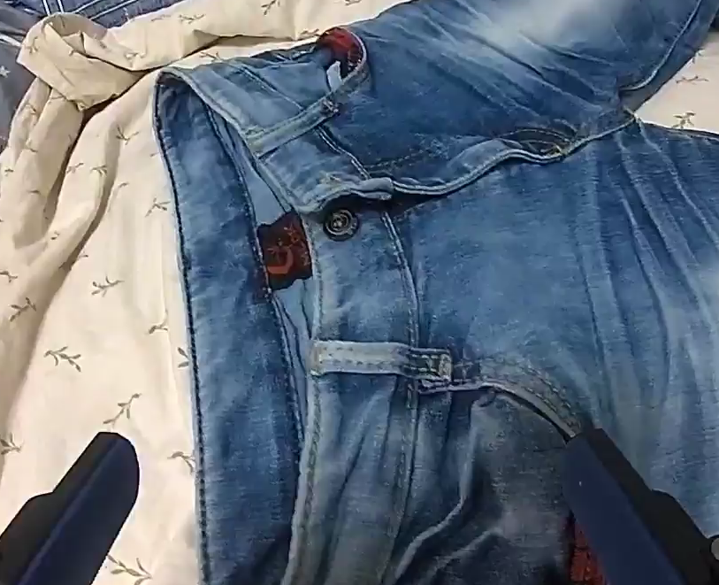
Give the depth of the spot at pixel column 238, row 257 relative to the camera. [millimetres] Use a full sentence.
In this image, the depth of the spot at pixel column 238, row 257 is roughly 254 mm.
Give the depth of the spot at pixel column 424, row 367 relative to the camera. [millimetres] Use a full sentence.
In this image, the depth of the spot at pixel column 424, row 367 is roughly 198 mm.
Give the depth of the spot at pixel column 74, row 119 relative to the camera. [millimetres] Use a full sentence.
In this image, the depth of the spot at pixel column 74, row 119 is roughly 390 mm.
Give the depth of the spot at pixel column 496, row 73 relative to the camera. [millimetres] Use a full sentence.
In this image, the depth of the spot at pixel column 496, row 73 is roughly 294 mm.
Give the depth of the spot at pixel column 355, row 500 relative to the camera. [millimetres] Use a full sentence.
In this image, the depth of the spot at pixel column 355, row 500 is roughly 174 mm.
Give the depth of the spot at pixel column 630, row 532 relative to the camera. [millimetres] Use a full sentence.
In this image, the depth of the spot at pixel column 630, row 532 is roughly 78 mm.
